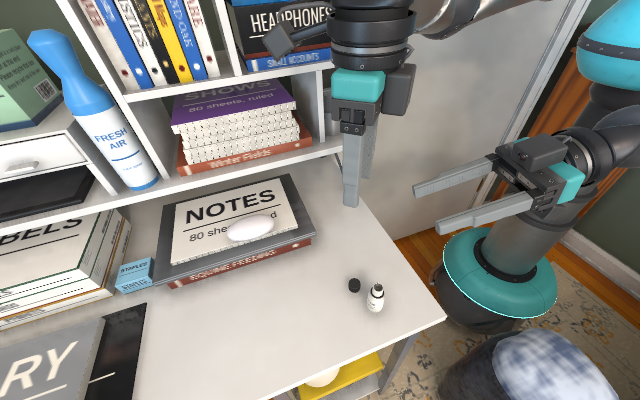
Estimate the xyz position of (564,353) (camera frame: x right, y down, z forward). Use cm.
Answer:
(51.7, 32.4, 53.3)

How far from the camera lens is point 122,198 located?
0.452 metres

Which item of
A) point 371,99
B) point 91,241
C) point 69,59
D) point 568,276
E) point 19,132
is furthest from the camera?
point 568,276

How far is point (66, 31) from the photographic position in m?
0.496

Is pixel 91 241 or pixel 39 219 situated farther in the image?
pixel 91 241

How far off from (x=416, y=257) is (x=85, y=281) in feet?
4.397

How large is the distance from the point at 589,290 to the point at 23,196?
200.5cm

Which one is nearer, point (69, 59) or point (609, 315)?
point (69, 59)

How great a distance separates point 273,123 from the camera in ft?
1.591

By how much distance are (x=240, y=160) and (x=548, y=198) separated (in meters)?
0.477

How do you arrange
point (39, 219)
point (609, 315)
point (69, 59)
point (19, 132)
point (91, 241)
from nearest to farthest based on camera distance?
point (69, 59), point (19, 132), point (39, 219), point (91, 241), point (609, 315)

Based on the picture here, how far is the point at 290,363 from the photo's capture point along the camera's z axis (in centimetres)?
40.7

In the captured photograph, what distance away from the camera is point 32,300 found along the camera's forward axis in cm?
44.8

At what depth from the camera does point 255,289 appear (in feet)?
1.653

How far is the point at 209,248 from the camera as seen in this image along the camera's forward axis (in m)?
0.515

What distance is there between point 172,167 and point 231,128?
162mm

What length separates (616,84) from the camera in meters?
0.466

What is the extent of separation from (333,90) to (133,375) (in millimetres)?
519

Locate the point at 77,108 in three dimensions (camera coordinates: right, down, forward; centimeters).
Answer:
(-34.4, -13.0, 35.8)

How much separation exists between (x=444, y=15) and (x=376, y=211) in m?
0.961

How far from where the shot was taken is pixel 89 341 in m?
0.428

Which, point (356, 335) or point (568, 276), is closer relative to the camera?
point (356, 335)

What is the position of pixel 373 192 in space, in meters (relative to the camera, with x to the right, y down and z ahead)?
(0.238, -0.033, 1.124)
